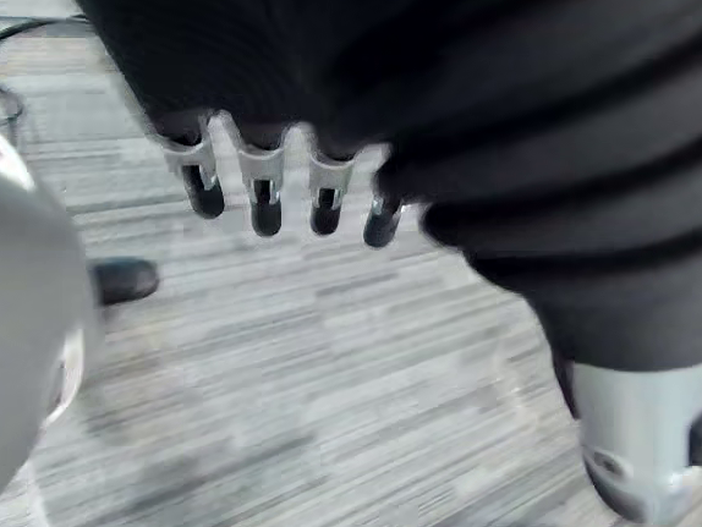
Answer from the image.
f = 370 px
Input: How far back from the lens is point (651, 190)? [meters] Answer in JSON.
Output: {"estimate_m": 0.085}
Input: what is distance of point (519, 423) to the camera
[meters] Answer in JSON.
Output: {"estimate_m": 0.743}
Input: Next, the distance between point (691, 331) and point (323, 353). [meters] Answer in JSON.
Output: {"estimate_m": 0.558}
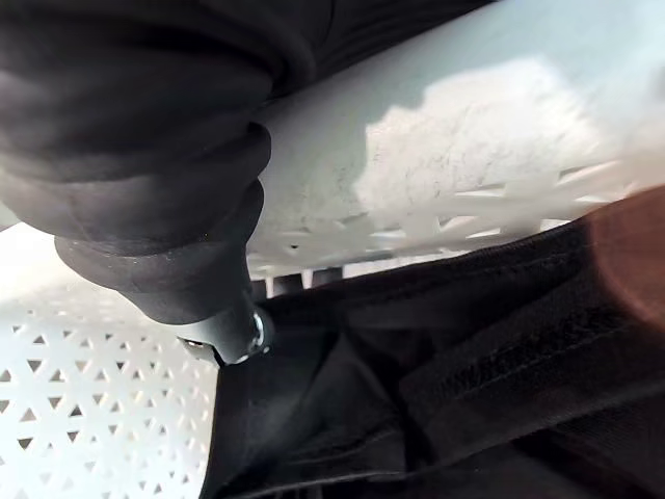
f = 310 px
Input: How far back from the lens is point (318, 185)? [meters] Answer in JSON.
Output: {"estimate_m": 0.079}
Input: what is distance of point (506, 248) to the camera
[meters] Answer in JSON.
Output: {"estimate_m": 0.092}
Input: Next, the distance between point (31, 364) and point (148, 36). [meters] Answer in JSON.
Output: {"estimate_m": 0.183}
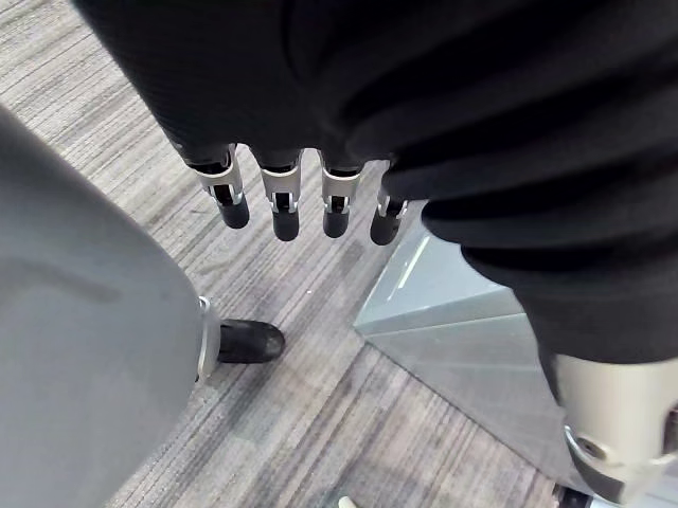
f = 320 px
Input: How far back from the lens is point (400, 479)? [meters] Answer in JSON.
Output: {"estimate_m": 0.545}
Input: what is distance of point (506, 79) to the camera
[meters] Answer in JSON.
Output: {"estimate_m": 0.042}
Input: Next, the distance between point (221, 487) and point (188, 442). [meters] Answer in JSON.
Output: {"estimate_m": 0.084}
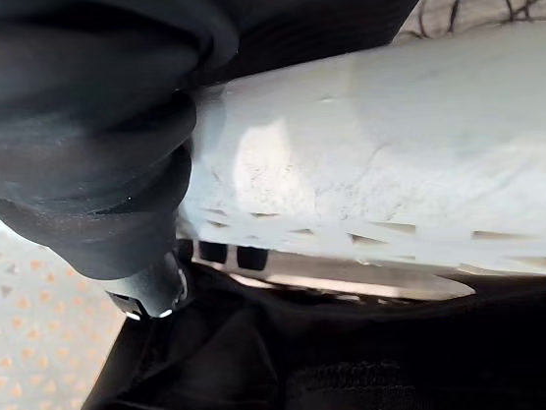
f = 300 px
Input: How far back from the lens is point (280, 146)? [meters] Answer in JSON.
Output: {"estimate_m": 0.068}
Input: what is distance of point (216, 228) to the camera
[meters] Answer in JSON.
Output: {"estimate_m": 0.092}
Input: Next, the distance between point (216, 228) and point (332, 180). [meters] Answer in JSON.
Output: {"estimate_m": 0.041}
